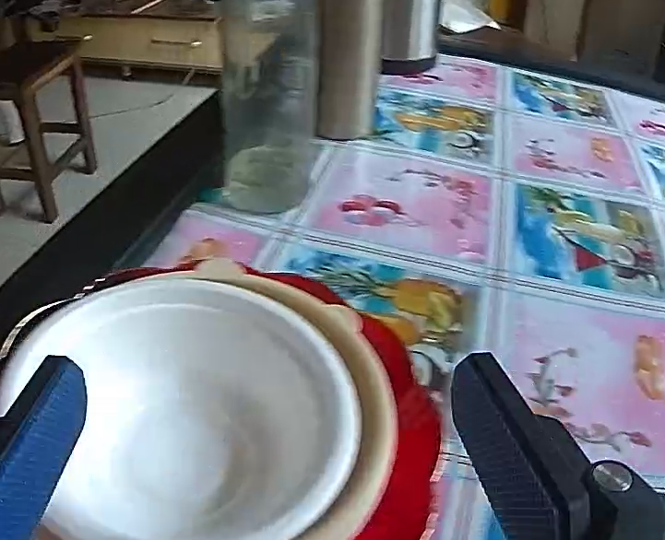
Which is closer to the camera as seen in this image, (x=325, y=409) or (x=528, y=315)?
(x=325, y=409)

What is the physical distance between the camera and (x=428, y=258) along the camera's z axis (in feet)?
1.275

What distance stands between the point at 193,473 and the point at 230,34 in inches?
10.35

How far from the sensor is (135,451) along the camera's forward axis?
218mm

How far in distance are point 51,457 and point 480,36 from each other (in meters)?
2.131

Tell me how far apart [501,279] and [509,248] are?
38mm

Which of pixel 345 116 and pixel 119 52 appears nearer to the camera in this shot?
pixel 345 116

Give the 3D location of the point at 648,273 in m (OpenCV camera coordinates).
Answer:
(0.240, 0.008, 0.384)

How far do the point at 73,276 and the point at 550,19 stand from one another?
2419mm

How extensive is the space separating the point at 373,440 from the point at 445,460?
8.7 cm

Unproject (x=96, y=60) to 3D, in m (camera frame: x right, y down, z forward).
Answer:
(-1.113, -0.988, 2.403)

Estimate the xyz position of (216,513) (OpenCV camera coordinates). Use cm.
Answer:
(-4.3, 9.7, 20.8)

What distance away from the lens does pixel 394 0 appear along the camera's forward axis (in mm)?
605

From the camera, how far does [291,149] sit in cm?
39.3

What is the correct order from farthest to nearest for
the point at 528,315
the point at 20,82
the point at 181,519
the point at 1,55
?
the point at 1,55, the point at 20,82, the point at 528,315, the point at 181,519

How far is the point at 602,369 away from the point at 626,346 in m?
0.031

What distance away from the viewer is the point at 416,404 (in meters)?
0.240

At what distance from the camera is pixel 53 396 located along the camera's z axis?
95 mm

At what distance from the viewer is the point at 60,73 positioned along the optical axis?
1.497 m

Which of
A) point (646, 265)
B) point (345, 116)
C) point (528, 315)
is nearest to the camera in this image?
point (528, 315)

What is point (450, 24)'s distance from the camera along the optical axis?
2.052 meters

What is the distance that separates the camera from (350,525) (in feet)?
0.580
